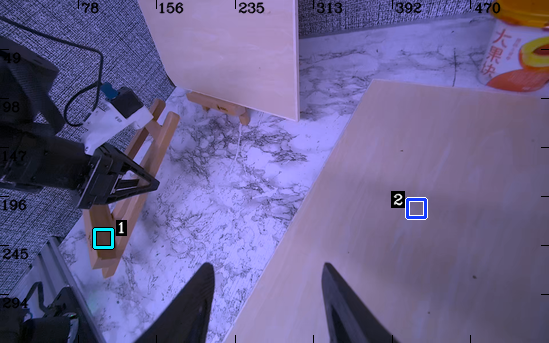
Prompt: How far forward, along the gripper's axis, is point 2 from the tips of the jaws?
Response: 5.1 inches in the pointing direction.

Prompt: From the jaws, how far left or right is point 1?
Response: Just about 10.0 inches to the left.

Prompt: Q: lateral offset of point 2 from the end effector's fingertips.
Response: I'd say 7.1 inches to the right.

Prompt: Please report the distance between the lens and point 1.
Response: Close to 11.6 inches.

